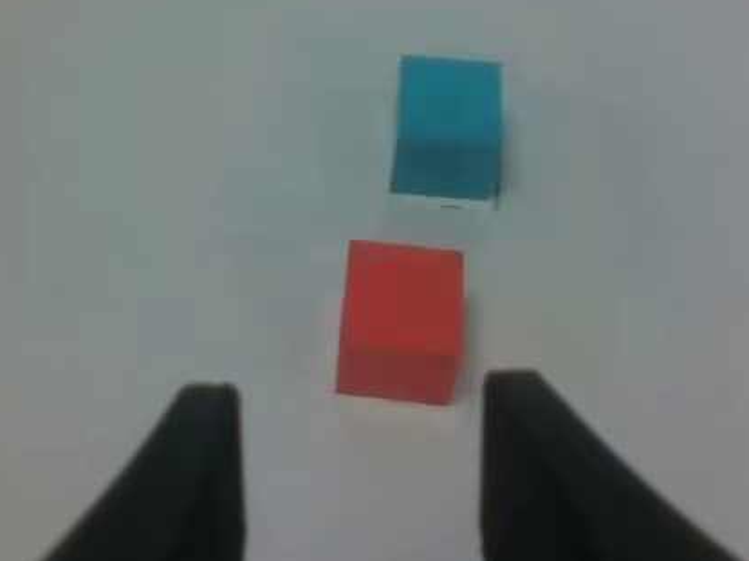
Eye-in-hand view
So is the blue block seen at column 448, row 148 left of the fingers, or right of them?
right
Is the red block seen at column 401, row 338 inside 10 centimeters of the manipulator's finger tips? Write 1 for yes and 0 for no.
0
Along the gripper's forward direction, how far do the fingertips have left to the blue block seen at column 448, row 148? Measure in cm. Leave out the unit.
27.3
